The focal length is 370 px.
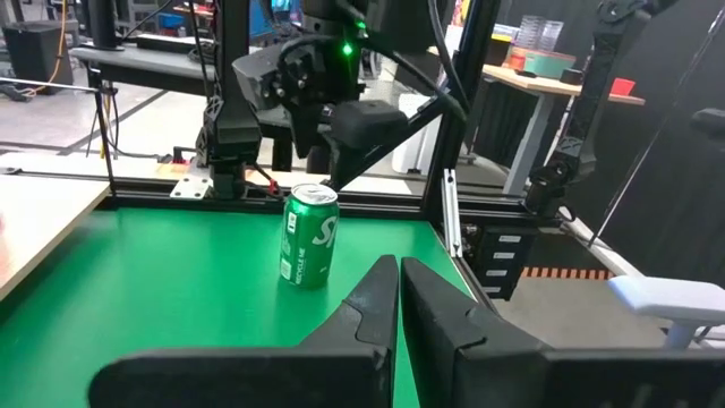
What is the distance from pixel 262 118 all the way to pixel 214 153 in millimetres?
341

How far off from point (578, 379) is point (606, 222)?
2969mm

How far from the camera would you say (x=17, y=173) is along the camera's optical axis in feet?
1.91

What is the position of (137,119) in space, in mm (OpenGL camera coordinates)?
(-1880, 722, -2997)

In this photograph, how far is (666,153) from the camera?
2.13 meters

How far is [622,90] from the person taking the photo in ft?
6.45

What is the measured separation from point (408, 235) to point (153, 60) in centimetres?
75.4

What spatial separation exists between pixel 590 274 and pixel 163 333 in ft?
7.83

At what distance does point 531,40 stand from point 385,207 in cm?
240.6

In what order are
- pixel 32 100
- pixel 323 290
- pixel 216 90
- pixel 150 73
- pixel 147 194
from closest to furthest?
pixel 323 290
pixel 216 90
pixel 147 194
pixel 150 73
pixel 32 100

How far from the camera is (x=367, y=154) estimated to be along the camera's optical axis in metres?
0.36

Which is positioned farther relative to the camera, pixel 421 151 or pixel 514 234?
pixel 421 151

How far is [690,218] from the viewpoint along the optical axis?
201.9 centimetres

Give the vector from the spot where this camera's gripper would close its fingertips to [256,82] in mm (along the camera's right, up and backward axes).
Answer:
(-95, 116, -174)

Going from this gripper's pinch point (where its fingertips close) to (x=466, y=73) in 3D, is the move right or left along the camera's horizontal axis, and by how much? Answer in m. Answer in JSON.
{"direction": "right", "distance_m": 0.141}

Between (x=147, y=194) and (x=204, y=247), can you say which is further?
(x=147, y=194)

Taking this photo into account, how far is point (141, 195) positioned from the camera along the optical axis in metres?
0.57

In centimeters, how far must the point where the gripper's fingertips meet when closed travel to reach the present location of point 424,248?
49.2

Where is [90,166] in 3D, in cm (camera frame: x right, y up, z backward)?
(-49.0, 7.3, -64.5)

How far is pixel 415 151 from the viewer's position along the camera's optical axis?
3012 millimetres

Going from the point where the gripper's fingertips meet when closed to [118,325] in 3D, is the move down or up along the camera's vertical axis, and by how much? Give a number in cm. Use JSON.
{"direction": "down", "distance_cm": 10.3}

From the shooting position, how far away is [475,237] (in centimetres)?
70.9

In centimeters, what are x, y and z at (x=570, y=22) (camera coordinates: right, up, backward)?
(138.8, 125.7, -246.5)

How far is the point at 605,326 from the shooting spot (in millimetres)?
1784

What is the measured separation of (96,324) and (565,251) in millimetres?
2503

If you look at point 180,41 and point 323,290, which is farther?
point 180,41

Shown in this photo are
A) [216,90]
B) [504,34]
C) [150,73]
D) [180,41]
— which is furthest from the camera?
[504,34]
